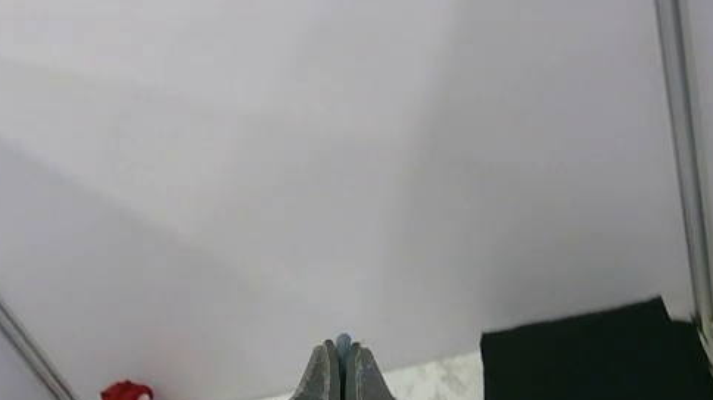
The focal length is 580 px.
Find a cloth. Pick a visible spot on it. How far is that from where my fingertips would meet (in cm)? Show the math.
Where the fingertips would meet: pixel (344, 361), depth: about 14.9 cm
Cloth: pixel (609, 378), depth: about 75.8 cm
Forward = object depth - fingertip depth = 75.8 - 14.9 = 60.9 cm
Right of the fingertips: about 34.2 cm
Down from the fingertips: about 10.9 cm
Total distance = sqrt(forward^2 + right^2 + down^2) = sqrt(60.9^2 + 34.2^2 + 10.9^2) = 70.7 cm
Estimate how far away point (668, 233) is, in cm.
85.1
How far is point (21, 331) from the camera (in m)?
1.126
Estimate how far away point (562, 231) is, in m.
0.876
